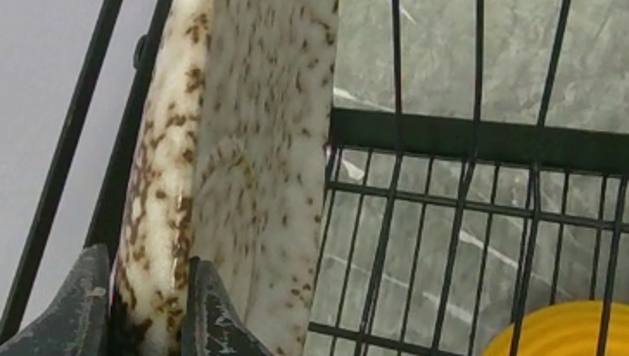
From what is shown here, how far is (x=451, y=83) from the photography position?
480mm

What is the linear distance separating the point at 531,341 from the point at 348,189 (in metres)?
0.137

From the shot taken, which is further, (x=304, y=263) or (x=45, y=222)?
(x=304, y=263)

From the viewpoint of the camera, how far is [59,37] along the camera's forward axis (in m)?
0.346

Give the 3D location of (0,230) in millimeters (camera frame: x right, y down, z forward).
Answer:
(-167, 28, 376)

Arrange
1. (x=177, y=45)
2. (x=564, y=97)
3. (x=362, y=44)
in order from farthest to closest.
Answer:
(x=362, y=44) > (x=564, y=97) > (x=177, y=45)

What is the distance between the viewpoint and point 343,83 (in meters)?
0.496

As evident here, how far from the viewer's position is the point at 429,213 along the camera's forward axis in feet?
1.490

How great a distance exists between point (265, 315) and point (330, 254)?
253mm

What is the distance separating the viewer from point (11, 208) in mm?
374

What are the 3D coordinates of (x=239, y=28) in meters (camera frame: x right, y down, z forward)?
(-0.016, -0.031, 0.156)

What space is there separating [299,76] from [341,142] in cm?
23.5

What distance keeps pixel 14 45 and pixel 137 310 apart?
0.259 m

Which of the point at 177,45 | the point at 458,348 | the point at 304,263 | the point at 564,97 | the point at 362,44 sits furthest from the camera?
the point at 362,44

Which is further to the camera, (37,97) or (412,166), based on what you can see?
(412,166)

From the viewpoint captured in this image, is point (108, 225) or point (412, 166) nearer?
point (108, 225)

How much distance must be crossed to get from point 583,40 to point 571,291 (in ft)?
0.494

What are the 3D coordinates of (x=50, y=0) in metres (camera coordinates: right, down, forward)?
(-0.121, -0.082, 0.330)

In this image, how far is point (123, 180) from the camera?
0.226 metres

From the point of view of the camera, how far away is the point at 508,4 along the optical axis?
490 millimetres

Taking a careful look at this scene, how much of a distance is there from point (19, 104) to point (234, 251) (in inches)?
8.54

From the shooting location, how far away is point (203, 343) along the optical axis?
0.317 feet

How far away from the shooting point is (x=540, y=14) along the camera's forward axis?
1.583 ft
